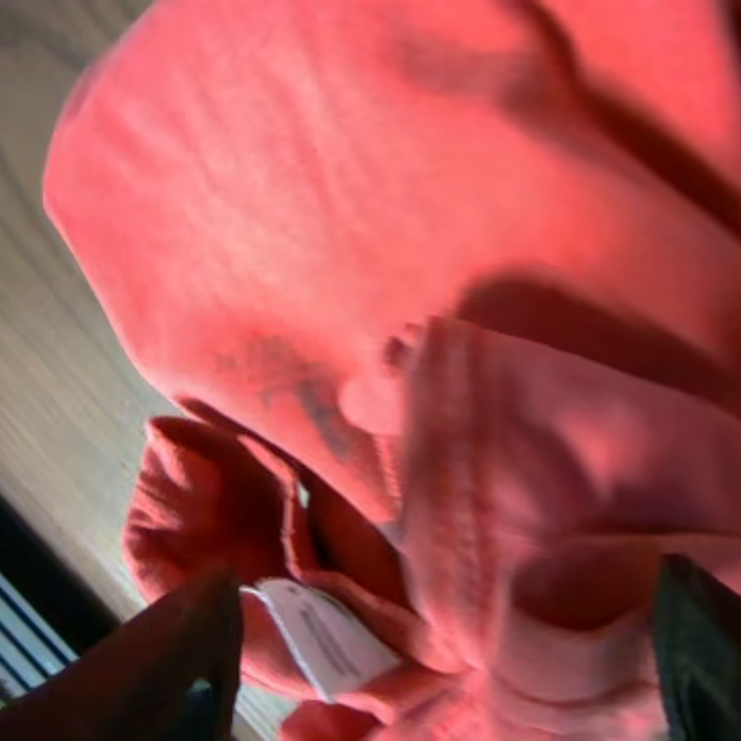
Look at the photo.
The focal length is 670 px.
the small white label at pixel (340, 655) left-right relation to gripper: Left.
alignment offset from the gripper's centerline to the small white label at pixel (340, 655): 2.4 cm to the left and 5.3 cm down.
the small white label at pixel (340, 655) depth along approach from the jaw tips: 4.0 cm.
